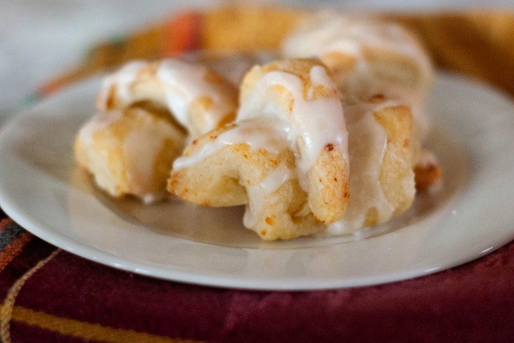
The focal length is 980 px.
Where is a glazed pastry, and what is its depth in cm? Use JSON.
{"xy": [274, 153], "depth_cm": 31.5}
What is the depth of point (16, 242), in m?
0.311
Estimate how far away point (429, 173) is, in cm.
35.1
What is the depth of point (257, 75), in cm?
33.1
